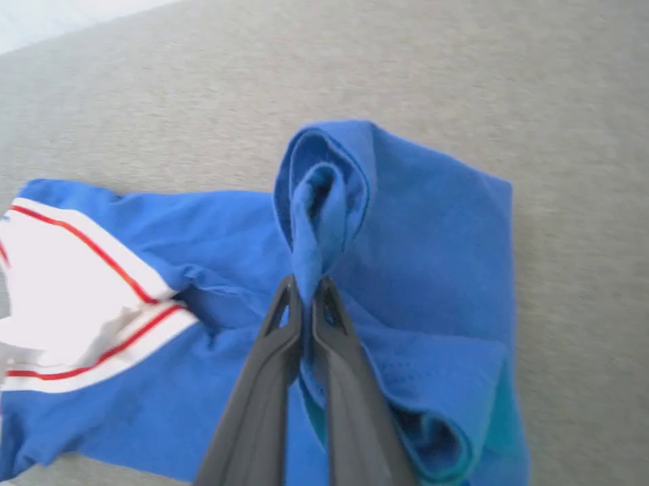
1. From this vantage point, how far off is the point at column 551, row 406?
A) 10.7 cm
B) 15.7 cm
B) 15.7 cm
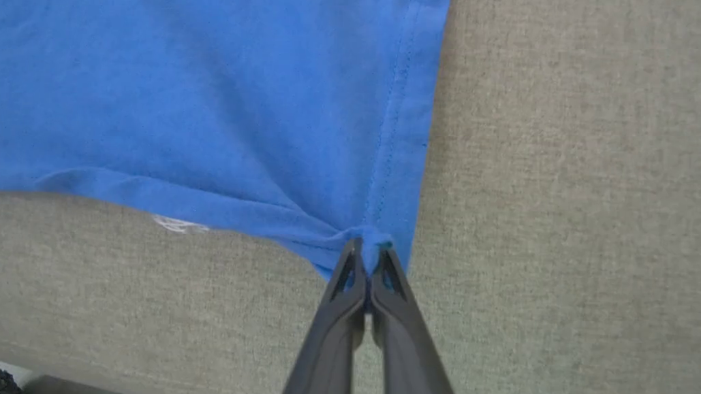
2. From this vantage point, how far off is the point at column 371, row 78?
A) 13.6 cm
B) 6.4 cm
A) 13.6 cm
